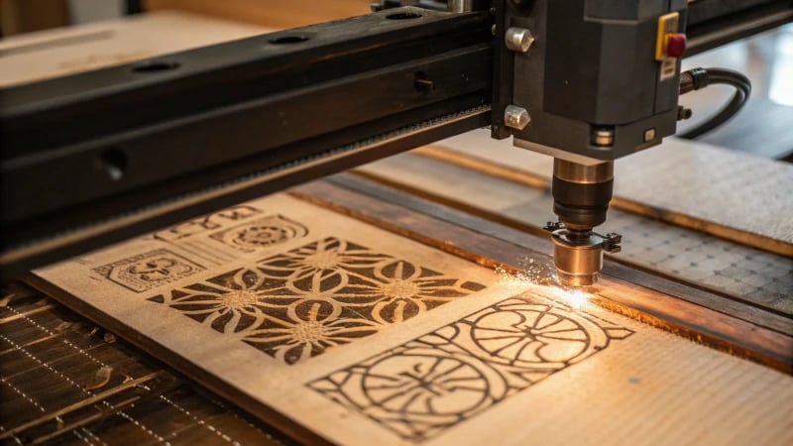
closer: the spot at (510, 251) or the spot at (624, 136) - the spot at (624, 136)
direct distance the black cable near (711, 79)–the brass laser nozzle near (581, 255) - 0.8 feet
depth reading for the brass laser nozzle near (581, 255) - 4.7 feet
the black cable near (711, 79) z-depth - 4.9 feet
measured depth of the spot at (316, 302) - 4.8 feet
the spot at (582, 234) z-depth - 4.7 feet
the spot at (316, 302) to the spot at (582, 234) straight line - 0.9 feet
